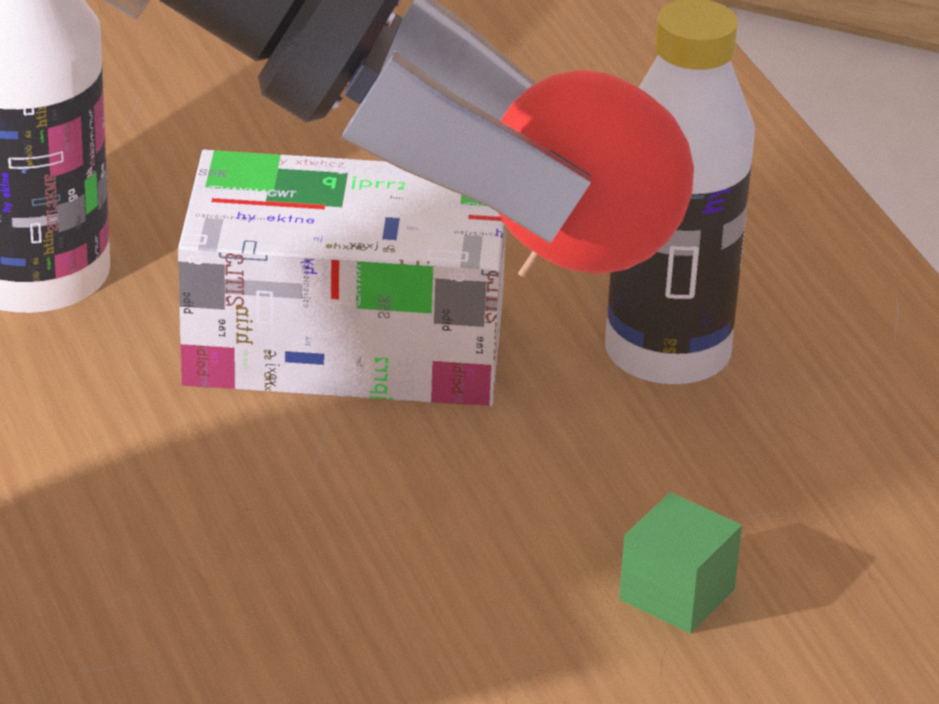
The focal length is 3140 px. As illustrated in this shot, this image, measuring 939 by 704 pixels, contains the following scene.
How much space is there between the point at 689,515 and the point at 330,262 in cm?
17.3

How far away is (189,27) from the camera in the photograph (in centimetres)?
145.7

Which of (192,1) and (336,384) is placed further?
(336,384)

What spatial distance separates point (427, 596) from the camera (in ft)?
3.749

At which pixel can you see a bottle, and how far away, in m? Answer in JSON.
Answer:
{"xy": [701, 261], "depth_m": 1.216}

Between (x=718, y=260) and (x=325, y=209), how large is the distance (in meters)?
0.154

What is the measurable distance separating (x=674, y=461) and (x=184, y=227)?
0.209 m

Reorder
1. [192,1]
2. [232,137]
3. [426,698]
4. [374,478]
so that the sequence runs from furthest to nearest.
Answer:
[232,137], [374,478], [426,698], [192,1]

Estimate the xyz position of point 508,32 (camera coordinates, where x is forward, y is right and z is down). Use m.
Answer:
(1.463, 0.018, -0.149)

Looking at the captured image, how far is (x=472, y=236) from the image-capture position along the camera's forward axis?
3.972 feet

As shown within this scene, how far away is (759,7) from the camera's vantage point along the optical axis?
3155 mm

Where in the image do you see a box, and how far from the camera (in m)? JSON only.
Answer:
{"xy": [337, 281], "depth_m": 1.202}

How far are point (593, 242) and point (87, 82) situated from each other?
32.3cm

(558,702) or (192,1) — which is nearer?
(192,1)

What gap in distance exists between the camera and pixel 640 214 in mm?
973

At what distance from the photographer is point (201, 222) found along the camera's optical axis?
1212mm

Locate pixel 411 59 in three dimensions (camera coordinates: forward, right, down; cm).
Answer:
(103.6, -1.9, -9.6)

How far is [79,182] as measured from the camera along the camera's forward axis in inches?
49.16

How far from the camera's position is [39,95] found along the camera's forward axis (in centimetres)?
121.4
